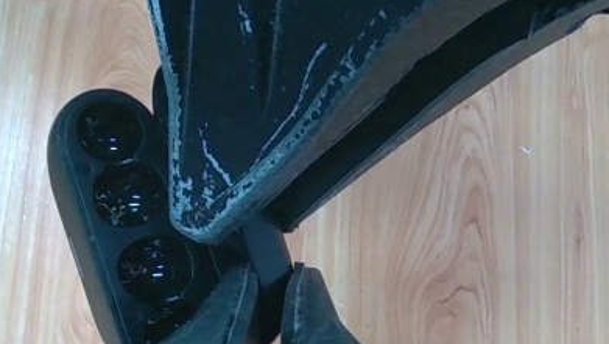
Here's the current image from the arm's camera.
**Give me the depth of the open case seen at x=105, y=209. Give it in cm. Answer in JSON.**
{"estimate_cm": 14.3}

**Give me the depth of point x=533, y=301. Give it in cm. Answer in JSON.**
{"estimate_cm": 39.6}

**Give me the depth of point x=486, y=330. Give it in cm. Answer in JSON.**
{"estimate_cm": 38.7}

